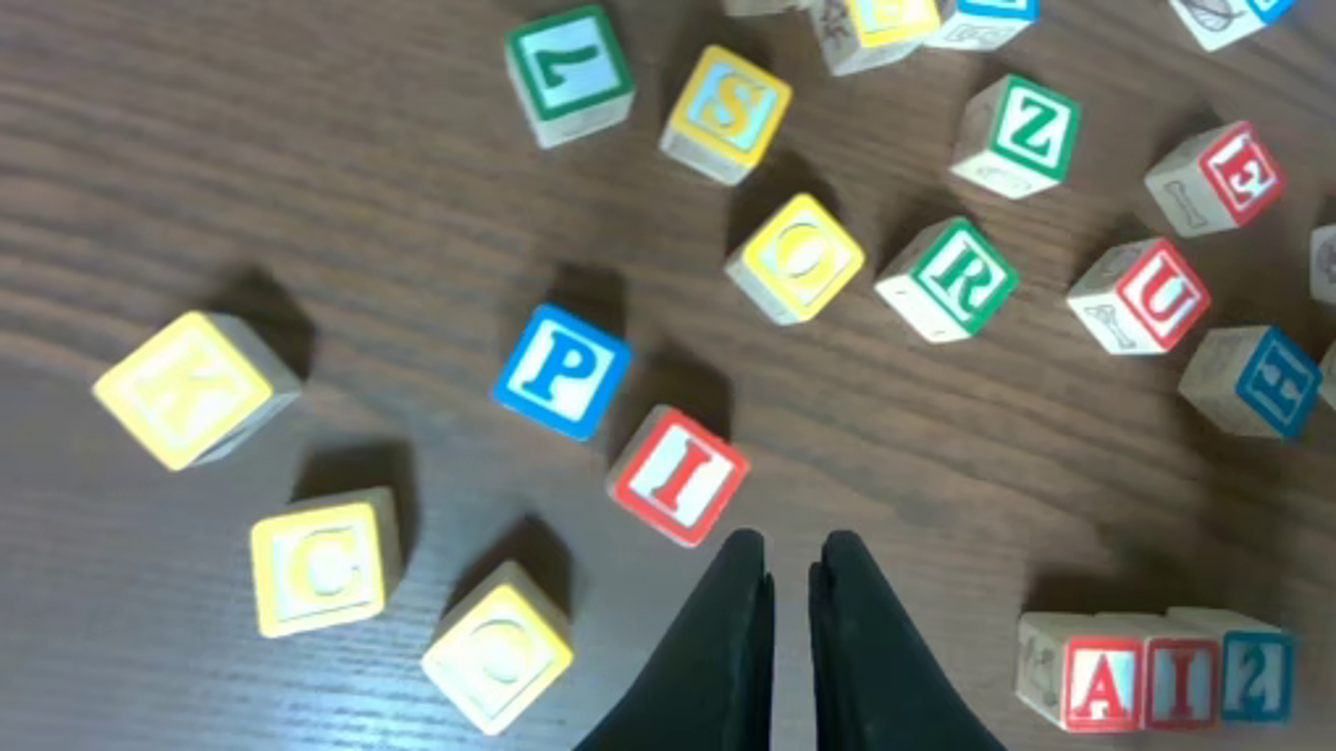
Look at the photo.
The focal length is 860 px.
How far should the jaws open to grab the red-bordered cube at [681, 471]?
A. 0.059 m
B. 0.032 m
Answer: B. 0.032 m
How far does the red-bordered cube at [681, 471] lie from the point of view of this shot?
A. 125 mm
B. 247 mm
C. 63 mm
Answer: B. 247 mm
